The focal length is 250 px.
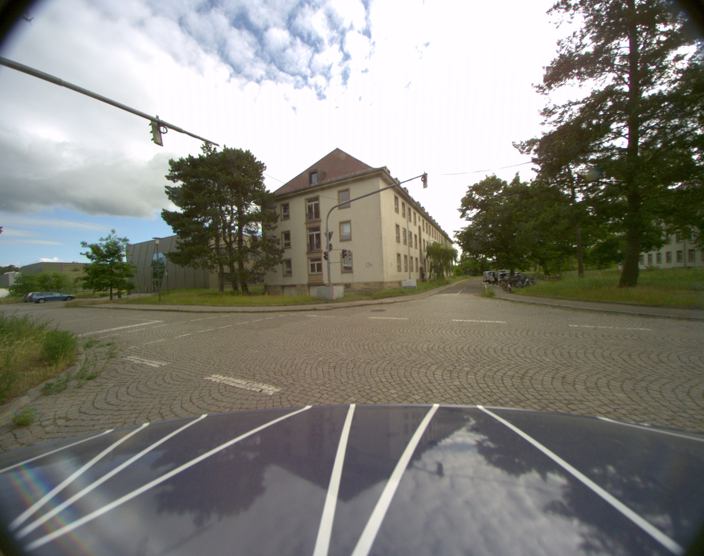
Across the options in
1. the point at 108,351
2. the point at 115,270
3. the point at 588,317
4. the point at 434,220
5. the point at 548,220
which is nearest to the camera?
the point at 108,351

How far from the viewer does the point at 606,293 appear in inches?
509

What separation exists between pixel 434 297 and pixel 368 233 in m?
10.2

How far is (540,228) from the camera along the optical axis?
12.9 m

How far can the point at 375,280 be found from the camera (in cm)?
2529

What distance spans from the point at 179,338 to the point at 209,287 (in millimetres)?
32414

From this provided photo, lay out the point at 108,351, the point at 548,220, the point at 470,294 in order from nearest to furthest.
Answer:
the point at 108,351 < the point at 548,220 < the point at 470,294

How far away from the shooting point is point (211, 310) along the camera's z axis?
50.2ft

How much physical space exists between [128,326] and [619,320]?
18724 mm

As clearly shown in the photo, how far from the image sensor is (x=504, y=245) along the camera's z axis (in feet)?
87.7

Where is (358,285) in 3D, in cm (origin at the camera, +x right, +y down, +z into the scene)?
(56, 46, 2618)

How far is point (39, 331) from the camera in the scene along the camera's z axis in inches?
265

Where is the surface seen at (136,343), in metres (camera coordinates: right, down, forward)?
(-6.50, 1.87, 7.42)

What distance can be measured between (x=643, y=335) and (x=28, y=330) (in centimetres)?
1614

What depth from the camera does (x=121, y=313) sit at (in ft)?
53.8

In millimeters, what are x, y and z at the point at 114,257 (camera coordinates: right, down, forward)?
(-25232, -2432, 26119)

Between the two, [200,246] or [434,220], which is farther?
[434,220]

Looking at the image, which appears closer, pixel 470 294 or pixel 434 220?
pixel 470 294

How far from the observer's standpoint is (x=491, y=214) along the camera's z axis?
2576 centimetres

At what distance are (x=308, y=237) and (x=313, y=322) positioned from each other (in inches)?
820

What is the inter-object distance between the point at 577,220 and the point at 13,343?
66.9ft

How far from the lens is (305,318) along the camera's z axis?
36.1 feet

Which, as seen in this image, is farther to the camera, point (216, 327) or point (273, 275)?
point (273, 275)
